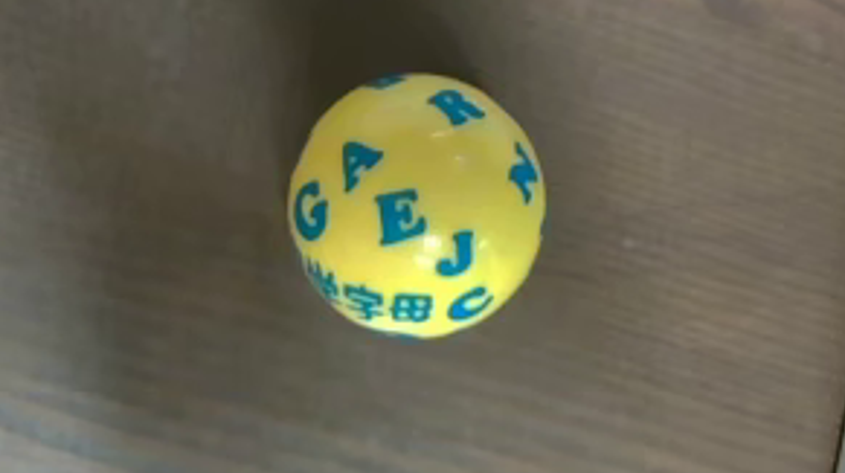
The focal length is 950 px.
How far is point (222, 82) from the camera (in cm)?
26.8
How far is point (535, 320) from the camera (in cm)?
28.7
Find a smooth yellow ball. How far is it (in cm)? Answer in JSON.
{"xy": [416, 184], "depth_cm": 21.3}
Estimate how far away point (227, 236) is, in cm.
26.5
